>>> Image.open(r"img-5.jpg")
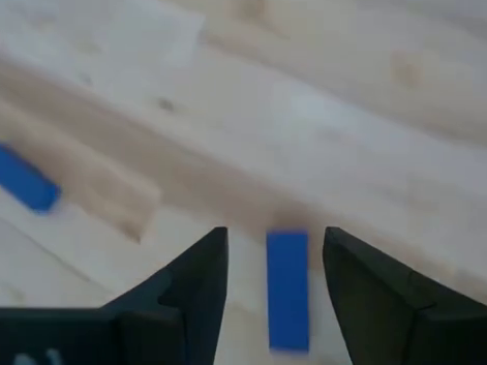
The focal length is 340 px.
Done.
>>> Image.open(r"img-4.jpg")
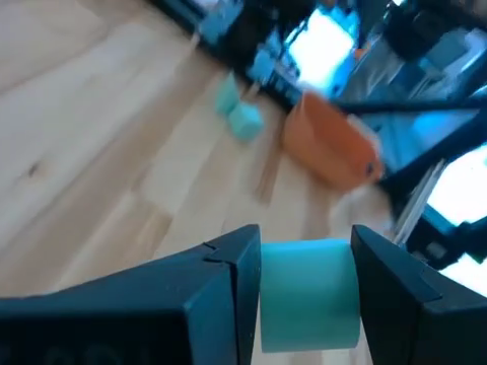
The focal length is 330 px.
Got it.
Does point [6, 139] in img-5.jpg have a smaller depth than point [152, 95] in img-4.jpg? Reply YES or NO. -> YES.
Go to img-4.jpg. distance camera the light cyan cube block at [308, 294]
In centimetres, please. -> 9.4 cm.
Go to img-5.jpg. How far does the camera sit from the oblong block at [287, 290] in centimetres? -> 20.7 cm.
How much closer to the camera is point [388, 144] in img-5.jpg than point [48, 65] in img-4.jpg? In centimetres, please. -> 9.7 cm.
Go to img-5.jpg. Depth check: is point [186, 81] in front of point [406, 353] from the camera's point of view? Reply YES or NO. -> NO.
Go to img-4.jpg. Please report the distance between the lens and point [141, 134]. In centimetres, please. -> 32.1 cm.
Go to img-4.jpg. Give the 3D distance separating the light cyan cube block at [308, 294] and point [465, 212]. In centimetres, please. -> 73.7 cm.
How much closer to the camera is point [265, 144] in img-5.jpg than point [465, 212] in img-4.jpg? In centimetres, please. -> 43.8 cm.
